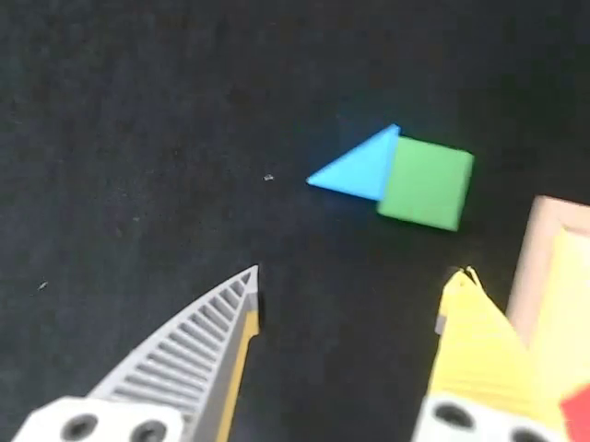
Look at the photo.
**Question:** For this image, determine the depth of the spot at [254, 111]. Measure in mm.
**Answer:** Around 188 mm.

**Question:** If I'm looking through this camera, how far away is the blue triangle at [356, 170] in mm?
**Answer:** Depth: 183 mm.

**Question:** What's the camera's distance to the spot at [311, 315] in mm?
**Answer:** Its depth is about 196 mm.

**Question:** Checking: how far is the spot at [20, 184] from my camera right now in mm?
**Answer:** Roughly 188 mm from the viewpoint.

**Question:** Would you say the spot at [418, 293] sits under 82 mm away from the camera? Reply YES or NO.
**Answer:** NO

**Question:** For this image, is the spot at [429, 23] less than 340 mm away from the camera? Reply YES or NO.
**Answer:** YES

